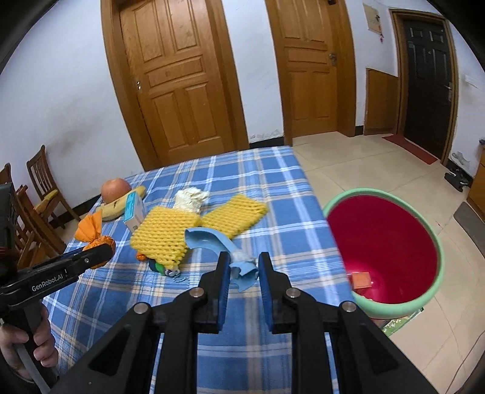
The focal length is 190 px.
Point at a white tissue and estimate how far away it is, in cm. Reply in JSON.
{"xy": [189, 200], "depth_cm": 26.4}
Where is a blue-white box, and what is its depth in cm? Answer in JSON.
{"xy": [135, 212], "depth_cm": 25.8}
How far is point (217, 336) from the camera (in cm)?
15.5
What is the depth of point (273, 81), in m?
1.31
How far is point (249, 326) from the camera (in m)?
0.16
